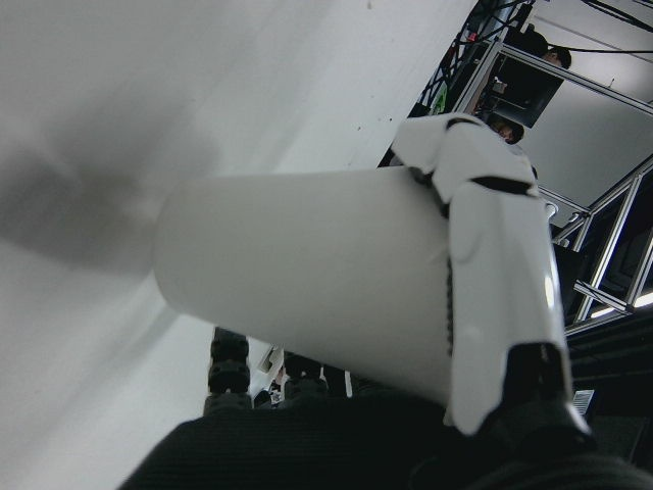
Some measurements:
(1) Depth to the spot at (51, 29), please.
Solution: 10.8 centimeters
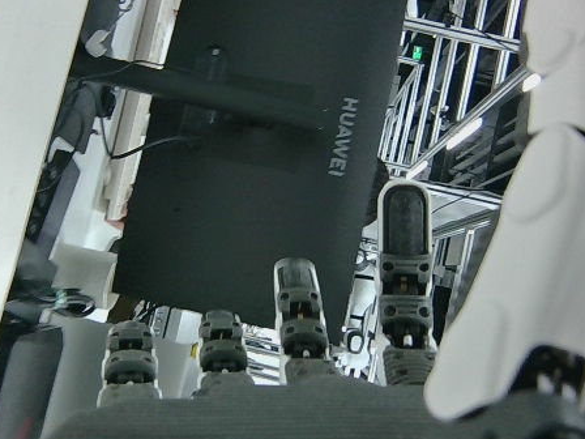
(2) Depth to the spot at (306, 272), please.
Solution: 23.2 centimeters
